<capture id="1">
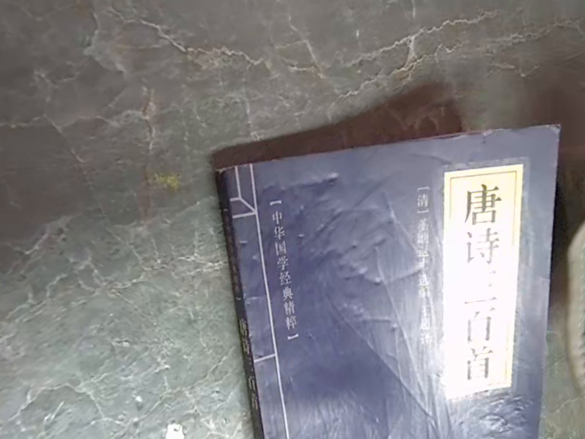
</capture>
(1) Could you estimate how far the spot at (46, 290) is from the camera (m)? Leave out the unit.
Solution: 0.162
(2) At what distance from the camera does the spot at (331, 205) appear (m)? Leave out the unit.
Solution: 0.207
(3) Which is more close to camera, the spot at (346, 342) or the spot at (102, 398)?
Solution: spot at (102, 398)
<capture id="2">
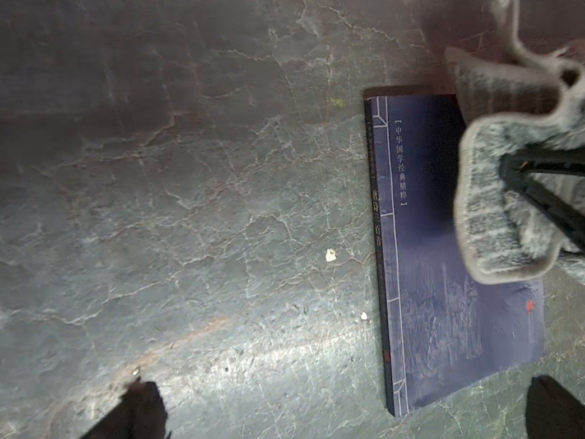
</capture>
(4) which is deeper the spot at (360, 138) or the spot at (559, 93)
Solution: spot at (360, 138)
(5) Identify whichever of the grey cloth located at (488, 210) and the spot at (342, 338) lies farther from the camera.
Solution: spot at (342, 338)
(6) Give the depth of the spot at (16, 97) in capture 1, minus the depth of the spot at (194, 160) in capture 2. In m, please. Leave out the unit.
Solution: -0.029
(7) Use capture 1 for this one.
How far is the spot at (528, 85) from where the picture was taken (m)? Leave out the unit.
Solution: 0.293
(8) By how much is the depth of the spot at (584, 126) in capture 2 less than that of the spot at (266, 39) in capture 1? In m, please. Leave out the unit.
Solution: 0.058
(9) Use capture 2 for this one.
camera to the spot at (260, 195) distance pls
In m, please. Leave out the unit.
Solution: 0.202
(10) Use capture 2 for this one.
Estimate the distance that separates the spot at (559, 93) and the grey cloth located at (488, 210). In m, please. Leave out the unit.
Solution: 0.068
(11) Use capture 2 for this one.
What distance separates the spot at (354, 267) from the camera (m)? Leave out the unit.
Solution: 0.227
